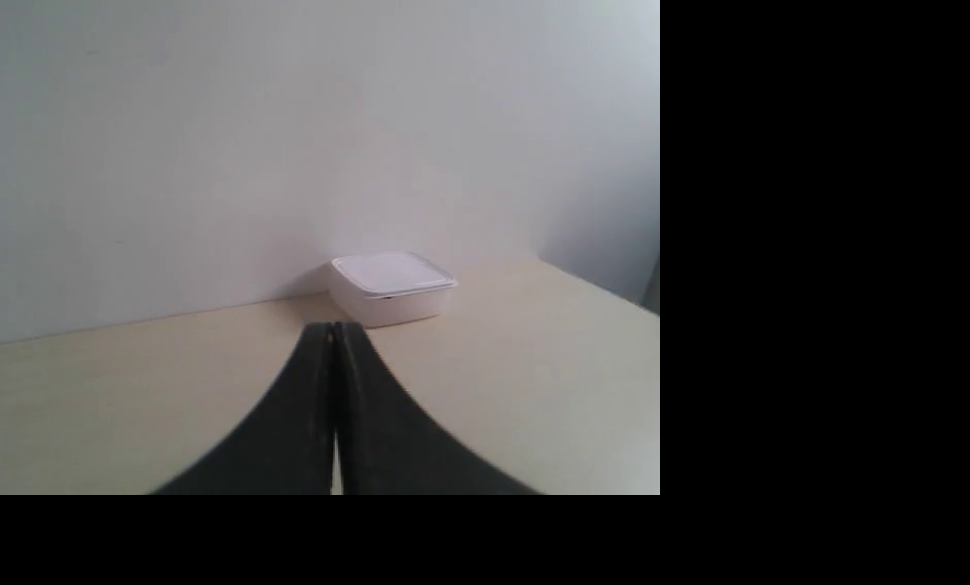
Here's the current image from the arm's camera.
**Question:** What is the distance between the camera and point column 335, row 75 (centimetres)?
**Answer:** 70 centimetres

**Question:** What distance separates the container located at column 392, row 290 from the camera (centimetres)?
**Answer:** 75 centimetres

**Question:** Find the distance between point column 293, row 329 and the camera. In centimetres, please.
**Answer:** 73 centimetres

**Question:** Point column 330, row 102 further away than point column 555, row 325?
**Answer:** no

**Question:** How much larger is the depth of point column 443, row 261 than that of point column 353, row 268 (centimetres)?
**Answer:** 15 centimetres

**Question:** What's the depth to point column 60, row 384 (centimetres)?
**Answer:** 57 centimetres

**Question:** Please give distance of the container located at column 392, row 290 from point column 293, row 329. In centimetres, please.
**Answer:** 16 centimetres

